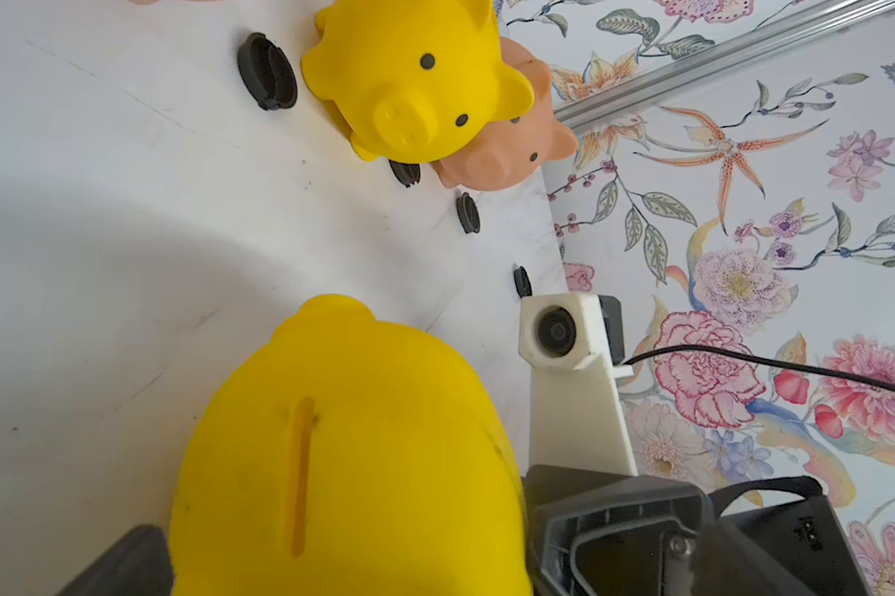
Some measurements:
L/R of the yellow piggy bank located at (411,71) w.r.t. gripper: Left.
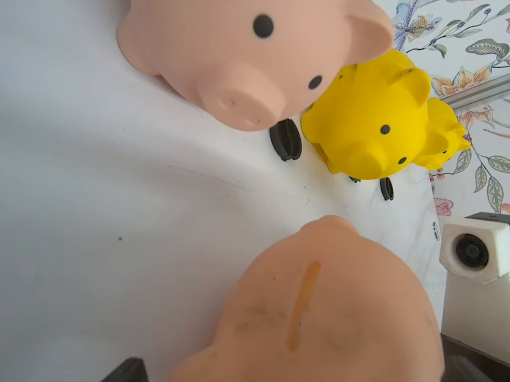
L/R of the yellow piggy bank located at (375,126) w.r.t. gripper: Right.
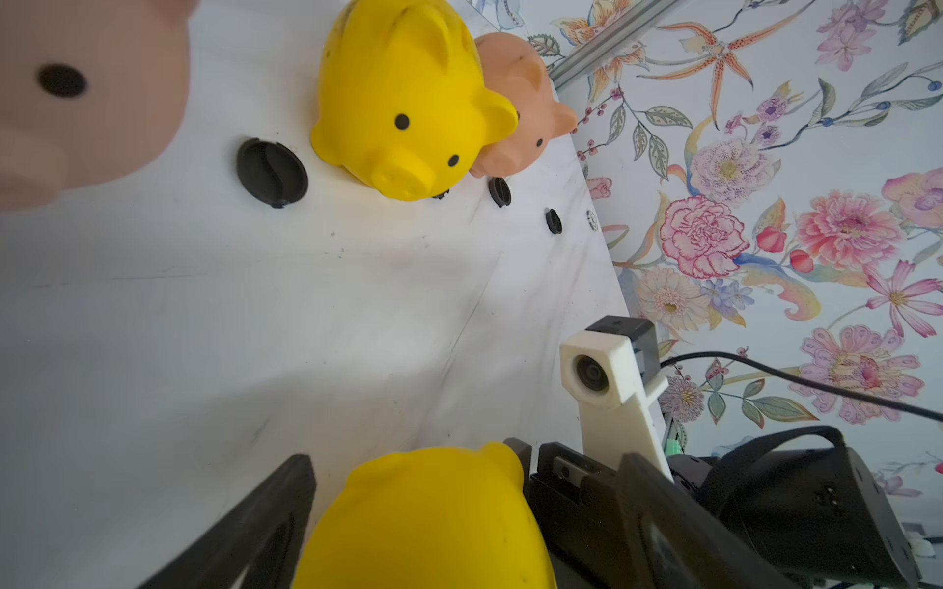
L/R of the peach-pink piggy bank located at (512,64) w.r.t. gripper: Right.
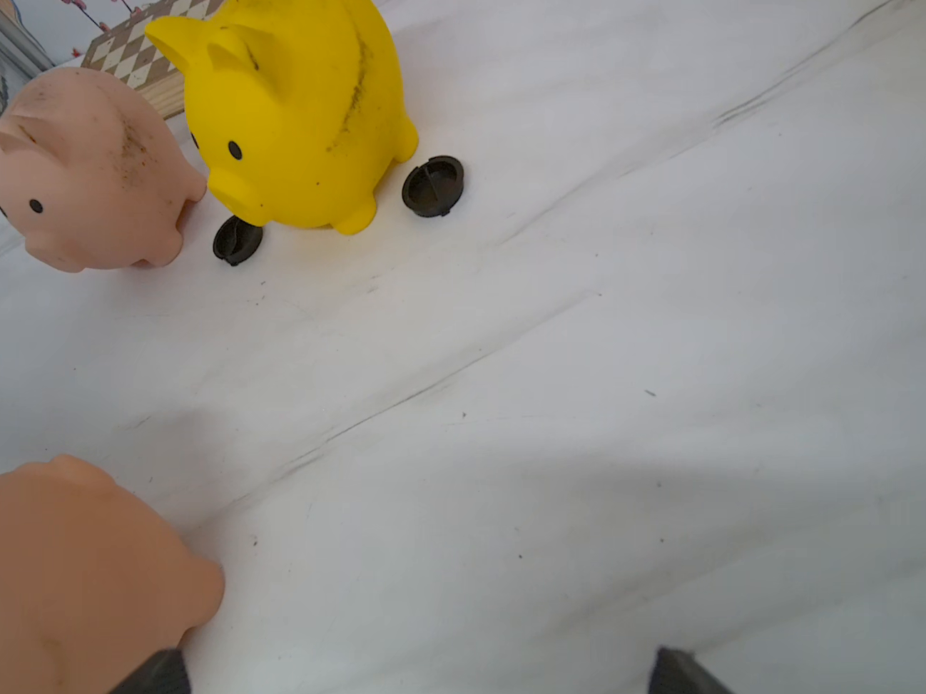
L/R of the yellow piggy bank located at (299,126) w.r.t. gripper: Left.
